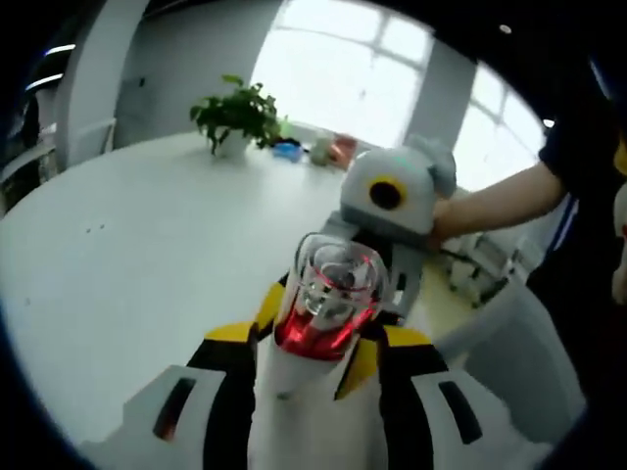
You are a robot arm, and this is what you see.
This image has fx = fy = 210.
the pump bottle at (328, 294) depth = 0.08 m
range to the potted plant at (235, 113) = 0.60 m
distance between the pump bottle at (328, 294) and the potted plant at (235, 113) = 0.74 m
d(pixel (377, 93), pixel (480, 278)) = 2.44 m
pixel (480, 278) depth (from camera) = 1.89 m
pixel (397, 202) / pixel (289, 102) distance = 2.34 m
which farther pixel (456, 80) or pixel (234, 245) = pixel (456, 80)
